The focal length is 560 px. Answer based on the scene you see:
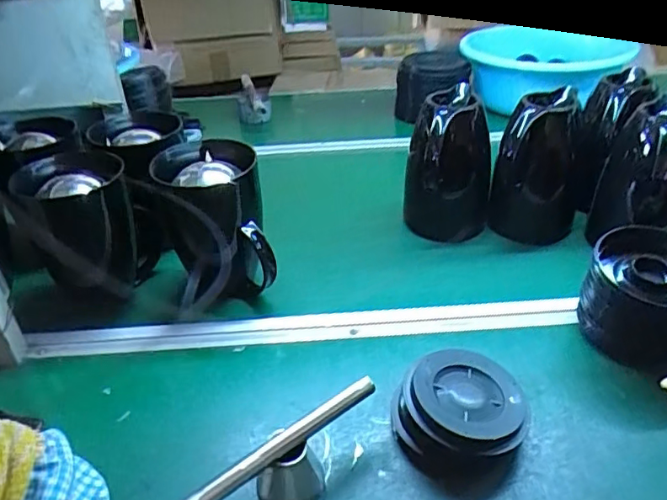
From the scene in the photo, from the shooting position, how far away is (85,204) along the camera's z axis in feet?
2.260

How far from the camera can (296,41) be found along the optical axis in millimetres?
2534

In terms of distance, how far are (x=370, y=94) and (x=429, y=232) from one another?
2.317 feet

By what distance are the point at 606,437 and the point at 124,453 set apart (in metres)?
0.488

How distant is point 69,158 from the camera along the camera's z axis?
29.72 inches

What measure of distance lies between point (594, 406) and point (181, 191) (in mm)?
535

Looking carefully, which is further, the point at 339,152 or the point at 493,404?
the point at 339,152

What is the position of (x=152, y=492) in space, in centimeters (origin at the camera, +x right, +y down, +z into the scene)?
(-17.3, 23.2, 53.8)

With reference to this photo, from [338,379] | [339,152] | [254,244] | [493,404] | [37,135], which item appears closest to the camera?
[493,404]

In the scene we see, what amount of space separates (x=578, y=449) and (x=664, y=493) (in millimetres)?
77

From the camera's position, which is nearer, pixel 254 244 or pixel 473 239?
pixel 254 244

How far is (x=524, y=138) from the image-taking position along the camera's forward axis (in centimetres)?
79.7

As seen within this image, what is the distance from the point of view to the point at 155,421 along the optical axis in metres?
0.602

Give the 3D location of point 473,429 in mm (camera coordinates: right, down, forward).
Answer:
(131, 168, 524)

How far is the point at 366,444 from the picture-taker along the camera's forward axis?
0.563 meters

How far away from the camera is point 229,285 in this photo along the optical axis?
2.684ft

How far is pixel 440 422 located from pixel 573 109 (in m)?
0.514

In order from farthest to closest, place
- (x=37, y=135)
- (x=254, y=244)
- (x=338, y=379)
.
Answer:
(x=37, y=135)
(x=254, y=244)
(x=338, y=379)

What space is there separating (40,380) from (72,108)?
0.692 m

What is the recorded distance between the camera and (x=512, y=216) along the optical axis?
2.888ft

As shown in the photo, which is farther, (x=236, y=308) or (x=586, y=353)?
(x=236, y=308)

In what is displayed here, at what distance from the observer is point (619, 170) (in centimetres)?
81.7

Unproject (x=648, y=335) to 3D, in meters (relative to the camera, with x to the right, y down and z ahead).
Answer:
(0.351, 0.095, 0.627)
